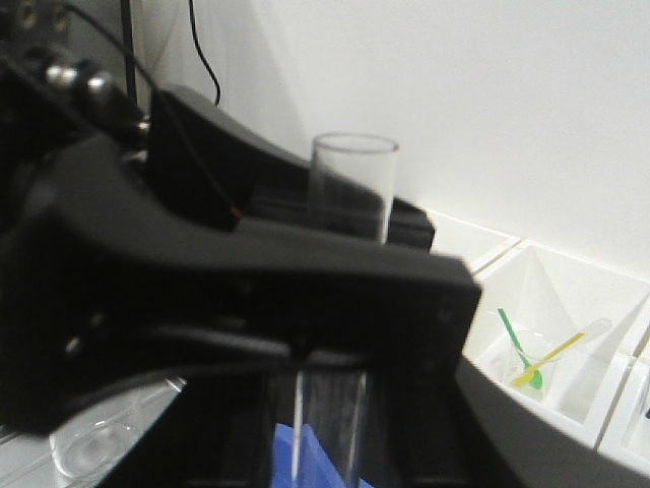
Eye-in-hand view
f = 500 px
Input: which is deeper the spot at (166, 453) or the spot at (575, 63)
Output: the spot at (575, 63)
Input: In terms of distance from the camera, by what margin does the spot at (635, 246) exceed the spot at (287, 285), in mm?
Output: 483 millimeters
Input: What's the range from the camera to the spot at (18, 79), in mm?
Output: 124 millimeters
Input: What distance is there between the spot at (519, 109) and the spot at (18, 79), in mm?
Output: 573 millimeters
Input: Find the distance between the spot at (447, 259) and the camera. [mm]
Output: 81 millimeters
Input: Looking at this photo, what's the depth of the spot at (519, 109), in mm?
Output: 599 millimeters
